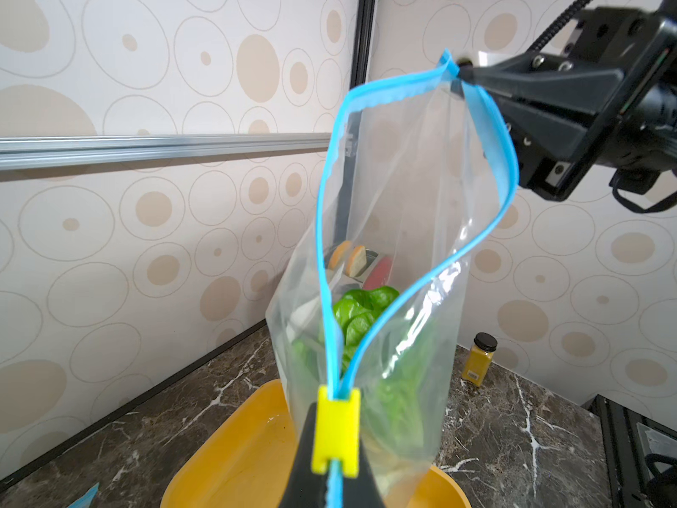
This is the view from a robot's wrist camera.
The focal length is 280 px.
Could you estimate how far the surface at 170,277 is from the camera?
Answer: 54.1 cm
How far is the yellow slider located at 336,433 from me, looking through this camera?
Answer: 7.6 cm
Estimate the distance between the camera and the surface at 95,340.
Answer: 46.5 cm
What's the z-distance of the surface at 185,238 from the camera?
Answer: 54.1 cm
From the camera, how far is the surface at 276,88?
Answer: 59.8 cm
